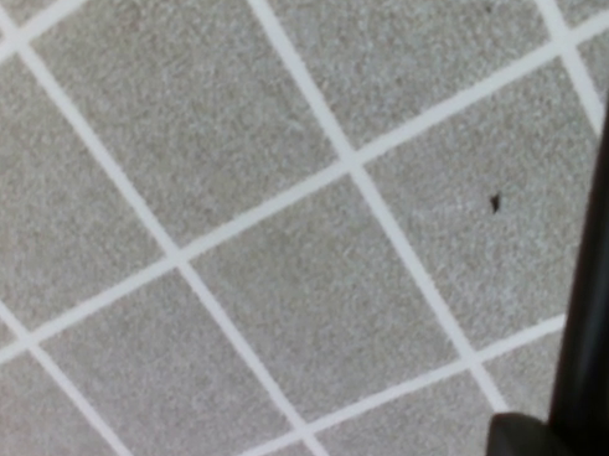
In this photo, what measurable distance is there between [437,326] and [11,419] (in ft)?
0.285

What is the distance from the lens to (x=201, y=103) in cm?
13.0

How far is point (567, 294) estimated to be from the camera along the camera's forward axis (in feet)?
0.463

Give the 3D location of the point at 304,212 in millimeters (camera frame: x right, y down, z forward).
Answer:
(0, -3, 136)

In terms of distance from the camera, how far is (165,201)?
13.5 cm

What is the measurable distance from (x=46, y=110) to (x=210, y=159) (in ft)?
0.097

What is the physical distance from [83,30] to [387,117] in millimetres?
53

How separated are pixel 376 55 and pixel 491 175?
0.029 m

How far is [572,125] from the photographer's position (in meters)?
0.130

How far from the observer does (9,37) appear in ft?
0.418

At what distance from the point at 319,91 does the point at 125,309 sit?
2.15 inches

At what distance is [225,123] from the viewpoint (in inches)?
5.15

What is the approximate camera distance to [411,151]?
0.132 meters

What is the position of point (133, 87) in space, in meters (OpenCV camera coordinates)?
(-0.029, -0.024, 0.130)

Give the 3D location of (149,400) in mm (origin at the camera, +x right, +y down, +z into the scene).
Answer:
(-31, 35, 148)

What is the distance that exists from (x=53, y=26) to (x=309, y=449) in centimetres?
9.3

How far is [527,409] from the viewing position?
0.489 feet

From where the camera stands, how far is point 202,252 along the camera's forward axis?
0.138 m
